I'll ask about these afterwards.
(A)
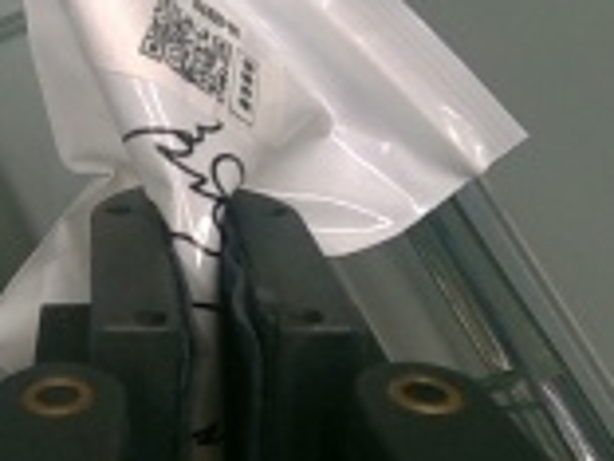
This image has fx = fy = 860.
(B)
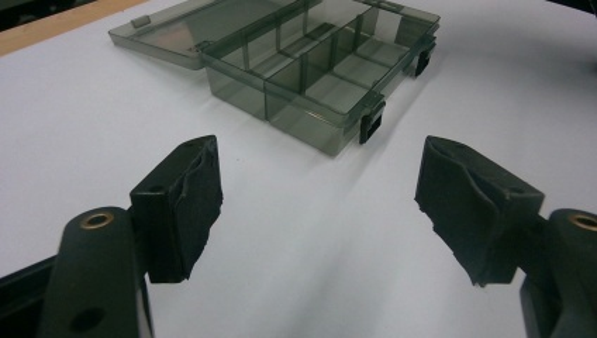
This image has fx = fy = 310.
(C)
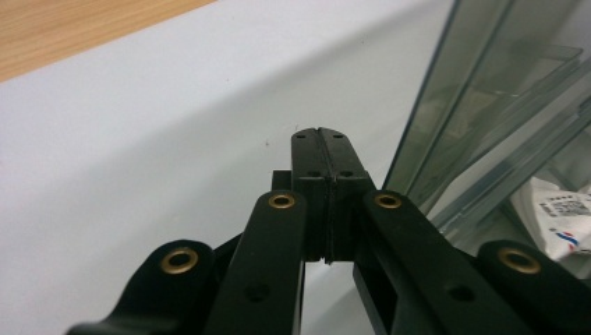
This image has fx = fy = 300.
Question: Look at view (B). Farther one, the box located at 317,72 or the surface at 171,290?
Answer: The box located at 317,72

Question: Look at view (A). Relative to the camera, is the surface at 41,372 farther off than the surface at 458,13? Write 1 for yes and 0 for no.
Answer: 0

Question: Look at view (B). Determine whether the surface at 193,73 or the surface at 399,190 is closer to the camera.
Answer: The surface at 399,190

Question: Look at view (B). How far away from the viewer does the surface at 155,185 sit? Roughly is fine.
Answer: 7 centimeters

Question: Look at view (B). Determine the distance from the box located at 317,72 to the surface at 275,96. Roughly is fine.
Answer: 8 centimeters

